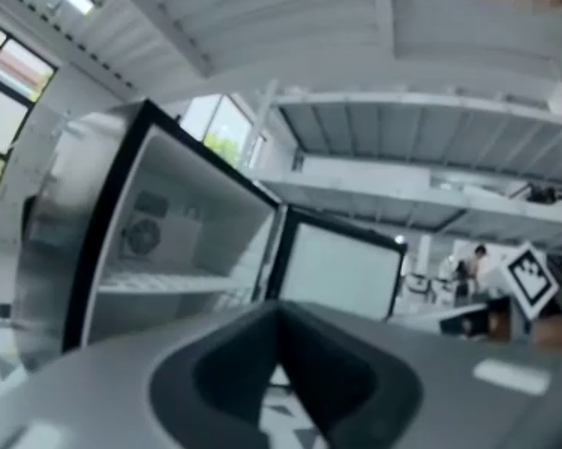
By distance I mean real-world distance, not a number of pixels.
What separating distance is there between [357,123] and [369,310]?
0.920 metres

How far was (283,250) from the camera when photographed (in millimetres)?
532

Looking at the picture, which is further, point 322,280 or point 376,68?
point 376,68

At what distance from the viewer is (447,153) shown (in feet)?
3.508

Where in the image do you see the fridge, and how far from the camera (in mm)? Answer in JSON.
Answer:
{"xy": [170, 240], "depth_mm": 526}

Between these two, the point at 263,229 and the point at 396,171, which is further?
the point at 396,171

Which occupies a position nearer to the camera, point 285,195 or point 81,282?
point 81,282

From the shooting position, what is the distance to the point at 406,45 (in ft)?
4.395

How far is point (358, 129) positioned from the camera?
1.127 meters

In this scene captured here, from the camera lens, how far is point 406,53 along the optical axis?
4.400 feet

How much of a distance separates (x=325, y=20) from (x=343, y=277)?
1899 mm

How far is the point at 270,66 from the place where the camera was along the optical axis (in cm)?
184.4

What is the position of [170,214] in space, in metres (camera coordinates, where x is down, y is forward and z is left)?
(-0.019, 0.510, 0.266)

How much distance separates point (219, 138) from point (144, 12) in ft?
11.530

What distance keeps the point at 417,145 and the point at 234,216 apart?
1.101 metres

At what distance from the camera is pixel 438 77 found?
49.74 inches

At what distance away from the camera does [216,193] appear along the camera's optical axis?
1.627ft

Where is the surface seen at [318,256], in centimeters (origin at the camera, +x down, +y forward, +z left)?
(8.2, 56.7, -9.4)
